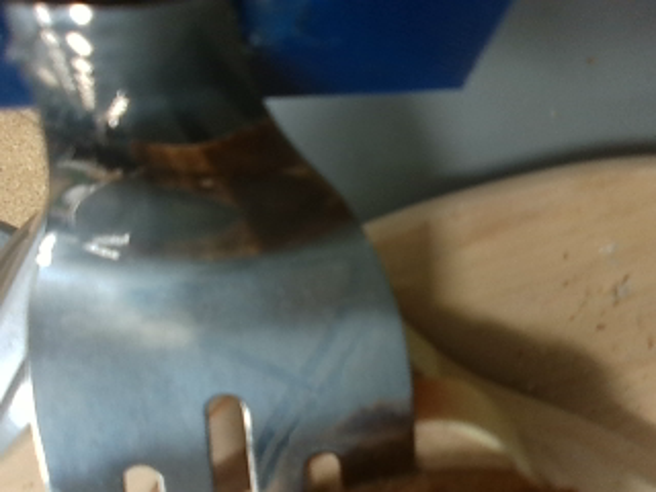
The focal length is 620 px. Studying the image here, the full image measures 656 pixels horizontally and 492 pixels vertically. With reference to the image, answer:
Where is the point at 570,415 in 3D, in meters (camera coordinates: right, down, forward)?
(0.036, 0.027, 0.098)

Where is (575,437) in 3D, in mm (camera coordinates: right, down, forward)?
(34, 28, 90)

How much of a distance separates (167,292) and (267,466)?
2.4 centimetres

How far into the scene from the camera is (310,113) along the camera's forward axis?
0.108 m

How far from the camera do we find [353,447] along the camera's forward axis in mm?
74

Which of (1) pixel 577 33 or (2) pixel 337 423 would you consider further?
(1) pixel 577 33

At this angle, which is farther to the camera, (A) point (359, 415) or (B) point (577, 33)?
(B) point (577, 33)

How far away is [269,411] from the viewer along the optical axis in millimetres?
73

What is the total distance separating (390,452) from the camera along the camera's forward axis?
7.4cm

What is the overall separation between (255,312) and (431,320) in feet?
0.115

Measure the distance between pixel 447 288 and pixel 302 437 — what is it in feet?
0.116

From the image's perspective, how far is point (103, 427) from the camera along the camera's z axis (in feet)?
0.239

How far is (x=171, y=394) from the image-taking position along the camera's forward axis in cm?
7.3

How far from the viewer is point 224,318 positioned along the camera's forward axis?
73 mm

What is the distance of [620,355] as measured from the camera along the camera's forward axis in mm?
100

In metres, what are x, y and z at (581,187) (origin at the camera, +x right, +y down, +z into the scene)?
(0.036, -0.008, 0.093)

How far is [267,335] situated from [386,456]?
0.020m

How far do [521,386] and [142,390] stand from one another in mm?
60

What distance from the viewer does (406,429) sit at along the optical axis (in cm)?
7.4

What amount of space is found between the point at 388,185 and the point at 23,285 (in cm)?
7.1

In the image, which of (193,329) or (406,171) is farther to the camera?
(406,171)
